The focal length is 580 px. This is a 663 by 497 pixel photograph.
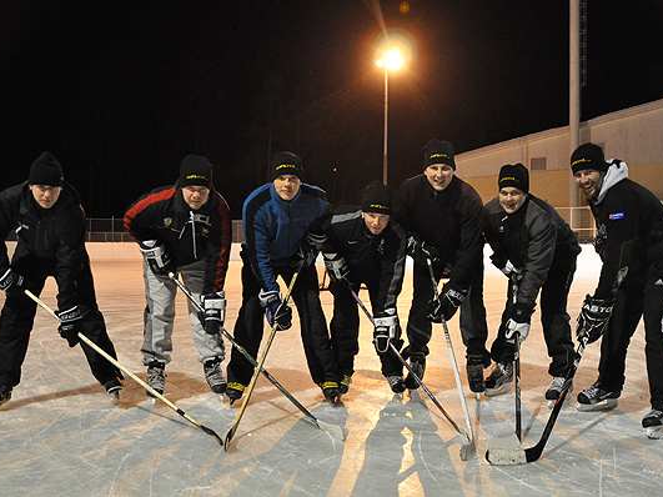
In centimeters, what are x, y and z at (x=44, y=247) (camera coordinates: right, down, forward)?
(-171, 0, 348)

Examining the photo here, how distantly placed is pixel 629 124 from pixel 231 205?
806 inches

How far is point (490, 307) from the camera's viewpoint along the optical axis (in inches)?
289

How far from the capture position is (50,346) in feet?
16.6

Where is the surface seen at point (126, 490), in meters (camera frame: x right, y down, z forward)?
(-0.82, 0.97, 2.34)

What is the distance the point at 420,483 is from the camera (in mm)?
2402

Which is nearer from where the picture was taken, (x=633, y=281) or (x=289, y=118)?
(x=633, y=281)

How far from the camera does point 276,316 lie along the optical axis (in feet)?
11.1

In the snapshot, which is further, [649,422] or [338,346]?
[338,346]

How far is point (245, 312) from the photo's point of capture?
12.0ft

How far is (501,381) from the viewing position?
3.84 metres

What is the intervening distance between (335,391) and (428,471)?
1051mm

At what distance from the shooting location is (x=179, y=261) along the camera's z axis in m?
3.76

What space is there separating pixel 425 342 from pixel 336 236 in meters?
0.88

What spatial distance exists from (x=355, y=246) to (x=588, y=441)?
5.42ft

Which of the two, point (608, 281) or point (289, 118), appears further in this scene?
point (289, 118)

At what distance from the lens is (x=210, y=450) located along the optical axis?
277cm

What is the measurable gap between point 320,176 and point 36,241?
33.0 metres

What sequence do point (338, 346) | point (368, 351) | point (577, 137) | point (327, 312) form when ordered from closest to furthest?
point (338, 346) < point (368, 351) < point (327, 312) < point (577, 137)

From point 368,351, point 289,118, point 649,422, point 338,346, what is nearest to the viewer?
point 649,422

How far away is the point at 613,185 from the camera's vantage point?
123 inches

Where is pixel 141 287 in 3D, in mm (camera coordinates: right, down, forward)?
(-3142, 651, 9658)

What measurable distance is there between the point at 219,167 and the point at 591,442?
1163 inches
